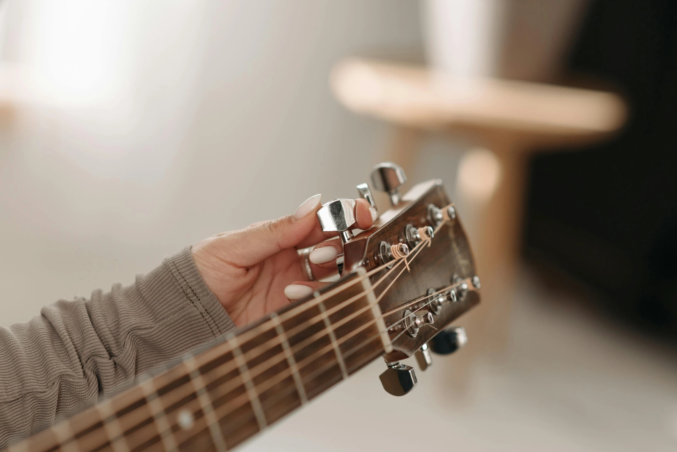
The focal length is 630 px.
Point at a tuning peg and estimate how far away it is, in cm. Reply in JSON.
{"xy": [338, 217], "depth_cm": 30.7}
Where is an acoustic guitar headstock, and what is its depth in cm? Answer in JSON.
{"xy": [411, 270], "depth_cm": 31.5}
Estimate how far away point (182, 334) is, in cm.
34.8
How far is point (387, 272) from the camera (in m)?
0.300
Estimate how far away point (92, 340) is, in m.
0.332
